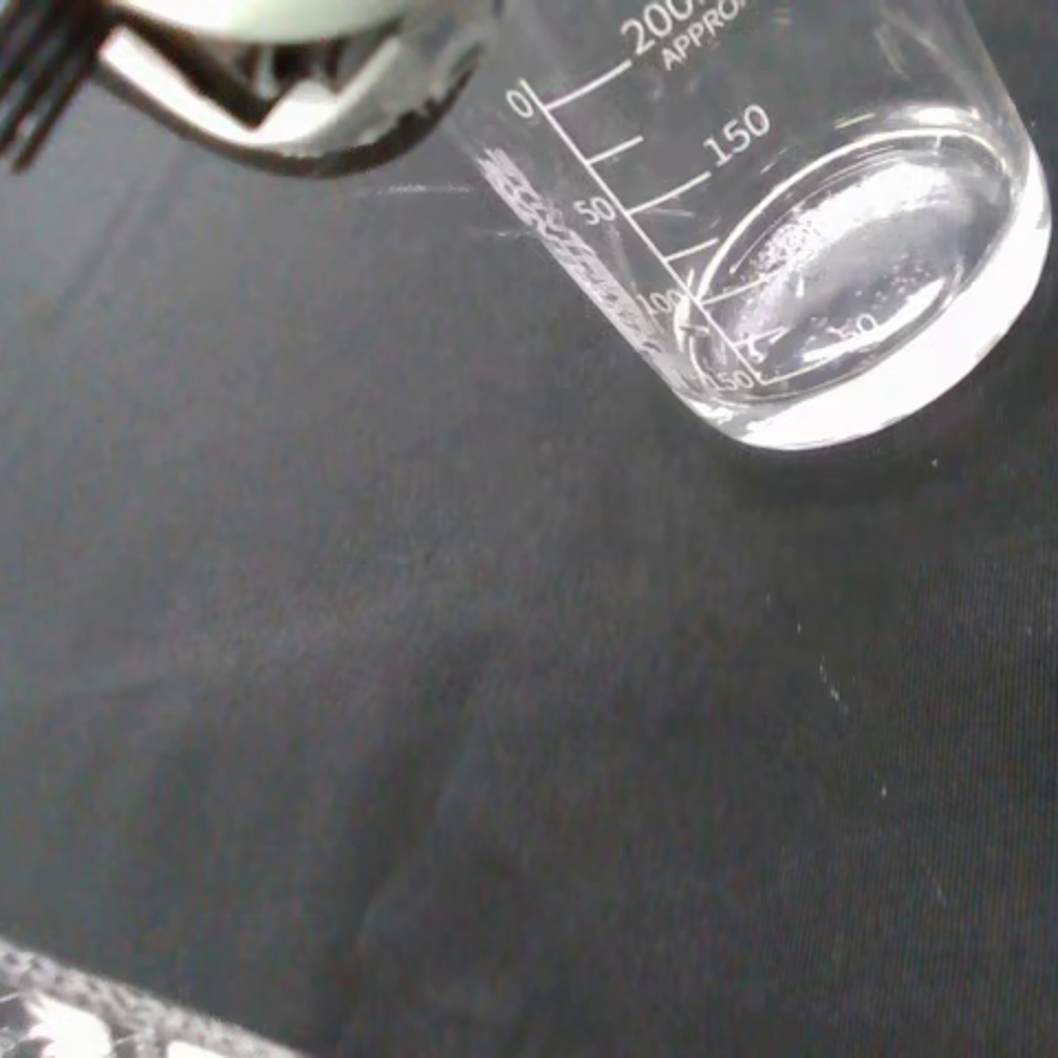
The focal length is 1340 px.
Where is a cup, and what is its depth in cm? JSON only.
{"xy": [796, 243], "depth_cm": 18.1}
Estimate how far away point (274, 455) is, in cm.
30.6
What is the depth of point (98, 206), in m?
0.485
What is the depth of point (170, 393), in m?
0.357
